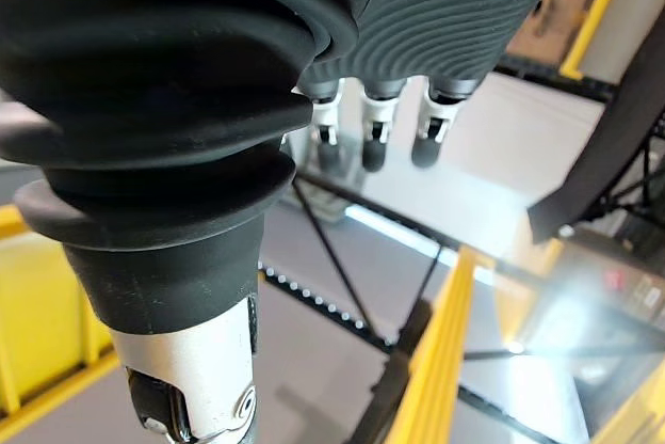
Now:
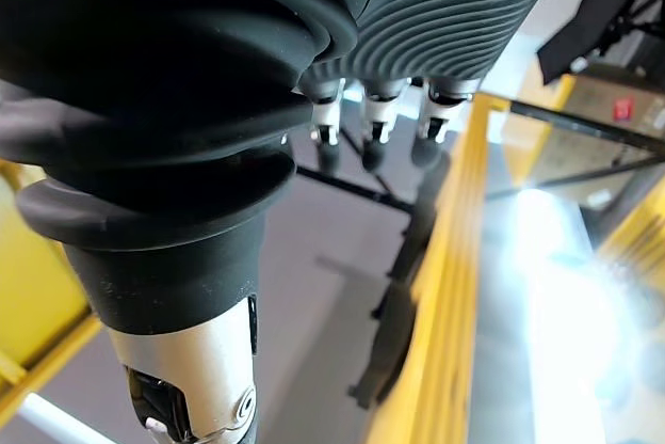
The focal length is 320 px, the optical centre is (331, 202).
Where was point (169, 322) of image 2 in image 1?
on the gripper
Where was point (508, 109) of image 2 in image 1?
[494, 267]
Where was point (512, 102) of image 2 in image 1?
[498, 261]
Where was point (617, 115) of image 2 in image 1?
[607, 285]
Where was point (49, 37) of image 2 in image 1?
on the gripper
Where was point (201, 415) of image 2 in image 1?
moved
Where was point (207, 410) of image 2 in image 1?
moved
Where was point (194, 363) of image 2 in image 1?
moved
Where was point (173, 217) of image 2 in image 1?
on the gripper
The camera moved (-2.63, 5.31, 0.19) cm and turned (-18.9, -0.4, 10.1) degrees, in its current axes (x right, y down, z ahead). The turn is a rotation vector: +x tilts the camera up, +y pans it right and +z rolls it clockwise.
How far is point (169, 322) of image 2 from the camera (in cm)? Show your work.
Same point in image 1: it moves with the camera, so can't triangulate
Depth by eye ≈ 8.1 cm
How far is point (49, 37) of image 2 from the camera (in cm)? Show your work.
Same point in image 1: it moves with the camera, so can't triangulate
Depth by eye ≈ 4.4 cm
